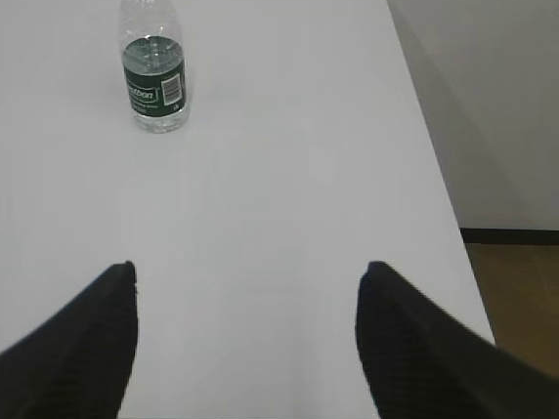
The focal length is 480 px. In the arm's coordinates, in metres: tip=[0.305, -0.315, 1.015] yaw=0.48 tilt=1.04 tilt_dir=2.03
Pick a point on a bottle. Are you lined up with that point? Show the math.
Bottle: at (153, 59)
Going straight down, the gripper lands: below the picture
Gap right in the picture: about -0.070 m
Gap up in the picture: about 0.296 m
Picture right, in the arm's axes = (cos(yaw), sin(yaw)) = (cos(0.48), sin(0.48)) = (0.887, 0.462)
Picture up, in the arm's axes = (-sin(yaw), cos(yaw)) = (-0.462, 0.887)
Move = gap right * picture right + gap up * picture up = -0.070 * (0.887, 0.462) + 0.296 * (-0.462, 0.887) = (-0.199, 0.230) m
New position = tip + move = (0.305, -0.315) + (-0.199, 0.230) = (0.106, -0.085) m
Length of the move = sqrt((-0.199)^2 + 0.230^2) = 0.304 m
Lined up (within 0.02 m)? 0.304 >= 0.02, so no
